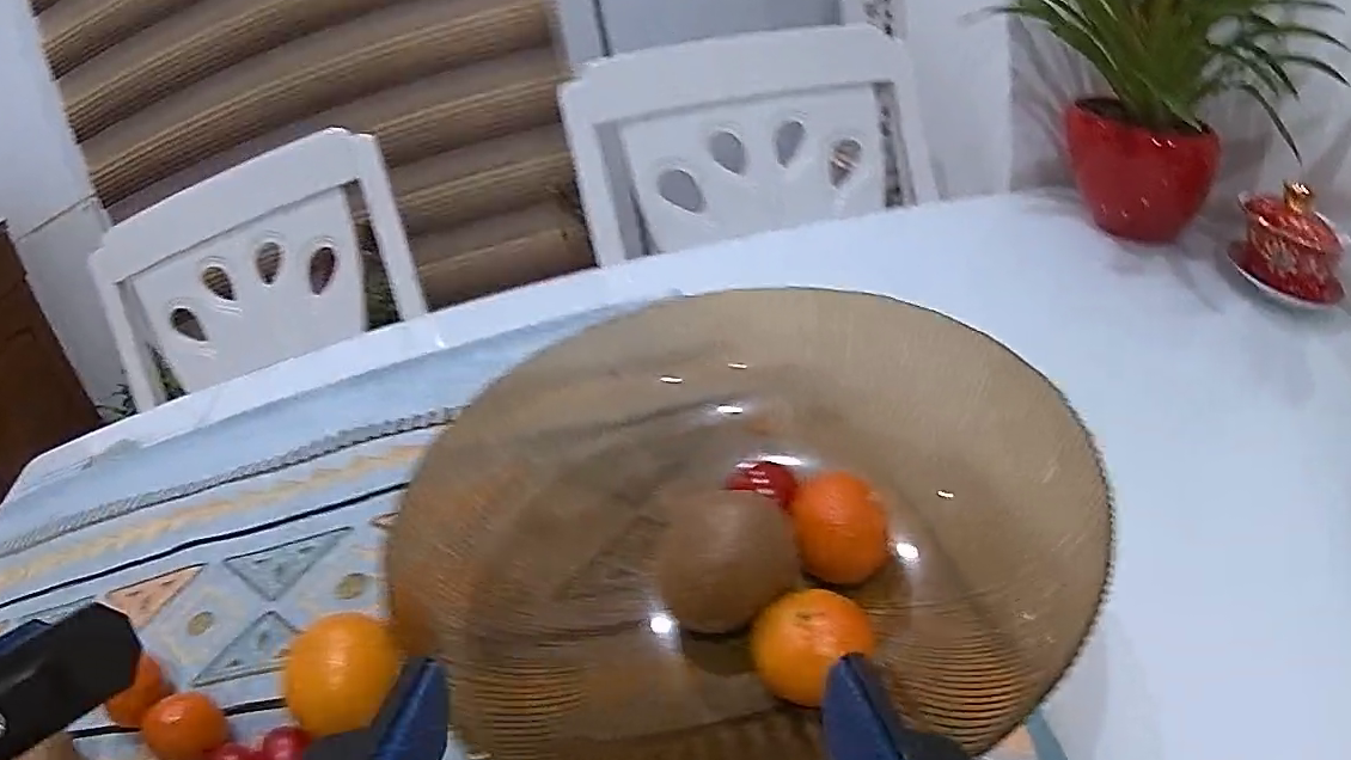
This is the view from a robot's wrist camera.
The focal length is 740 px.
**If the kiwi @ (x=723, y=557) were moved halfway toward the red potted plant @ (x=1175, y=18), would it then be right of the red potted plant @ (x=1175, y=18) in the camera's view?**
no

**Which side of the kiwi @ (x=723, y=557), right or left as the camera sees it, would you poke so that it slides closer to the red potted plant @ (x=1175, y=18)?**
left

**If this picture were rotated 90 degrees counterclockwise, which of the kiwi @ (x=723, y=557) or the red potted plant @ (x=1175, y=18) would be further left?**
the red potted plant

